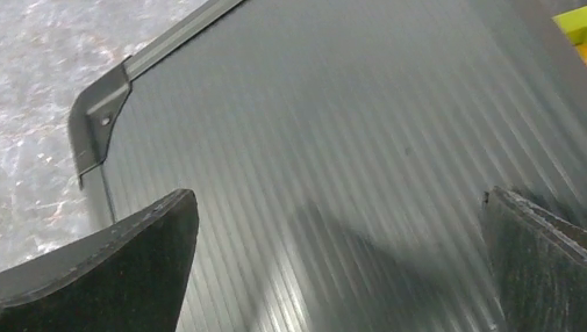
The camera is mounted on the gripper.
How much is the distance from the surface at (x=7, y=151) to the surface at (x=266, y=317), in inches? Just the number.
13.4
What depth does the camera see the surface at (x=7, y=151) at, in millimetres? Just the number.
430
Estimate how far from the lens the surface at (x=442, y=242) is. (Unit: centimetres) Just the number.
15.4
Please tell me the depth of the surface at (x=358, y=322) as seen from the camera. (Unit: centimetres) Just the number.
16.2
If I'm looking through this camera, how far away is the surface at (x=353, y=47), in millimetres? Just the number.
182
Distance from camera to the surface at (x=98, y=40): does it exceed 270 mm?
yes
